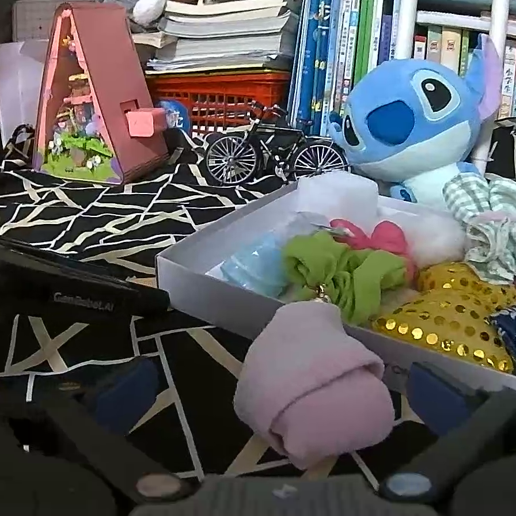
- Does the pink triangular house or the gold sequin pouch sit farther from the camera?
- The pink triangular house
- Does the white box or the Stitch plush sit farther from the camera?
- The Stitch plush
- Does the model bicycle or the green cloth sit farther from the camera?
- The model bicycle
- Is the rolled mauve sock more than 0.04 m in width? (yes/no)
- Yes
